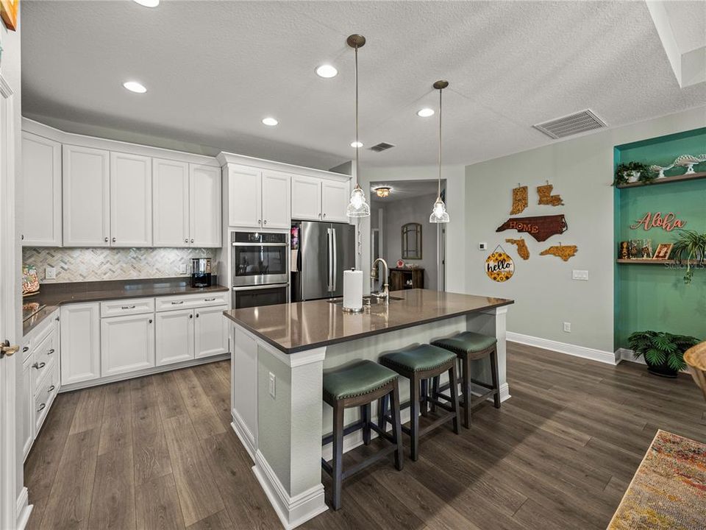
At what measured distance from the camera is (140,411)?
8.96 feet

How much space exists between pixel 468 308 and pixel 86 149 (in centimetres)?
407

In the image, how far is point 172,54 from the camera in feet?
7.60

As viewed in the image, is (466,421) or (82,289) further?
(82,289)

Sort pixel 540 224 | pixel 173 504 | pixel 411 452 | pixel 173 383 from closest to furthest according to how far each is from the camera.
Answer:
pixel 173 504 → pixel 411 452 → pixel 173 383 → pixel 540 224

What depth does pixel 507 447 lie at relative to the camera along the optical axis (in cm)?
224

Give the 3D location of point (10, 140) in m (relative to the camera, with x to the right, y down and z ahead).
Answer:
(-1.59, -0.58, 1.50)

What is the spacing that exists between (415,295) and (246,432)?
1.90 m

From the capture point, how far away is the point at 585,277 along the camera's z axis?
4035 millimetres

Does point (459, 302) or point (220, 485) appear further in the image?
point (459, 302)

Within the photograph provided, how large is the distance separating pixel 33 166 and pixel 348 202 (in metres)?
3.49

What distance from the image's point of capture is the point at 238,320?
6.83ft

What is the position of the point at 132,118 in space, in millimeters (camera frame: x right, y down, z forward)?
(-2354, -1555, 3420)

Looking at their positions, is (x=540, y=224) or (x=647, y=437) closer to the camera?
(x=647, y=437)

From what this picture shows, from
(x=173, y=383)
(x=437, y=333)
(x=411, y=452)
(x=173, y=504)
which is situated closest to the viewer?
(x=173, y=504)

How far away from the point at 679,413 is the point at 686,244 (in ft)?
5.78

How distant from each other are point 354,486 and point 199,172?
12.3 feet

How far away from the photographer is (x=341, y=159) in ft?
16.4

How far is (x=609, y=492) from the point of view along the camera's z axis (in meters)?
1.83

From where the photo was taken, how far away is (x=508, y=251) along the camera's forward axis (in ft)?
15.6

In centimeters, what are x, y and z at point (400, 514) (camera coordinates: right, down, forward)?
(25, 131, 168)

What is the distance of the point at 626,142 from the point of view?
145 inches

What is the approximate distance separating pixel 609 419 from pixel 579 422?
285 millimetres
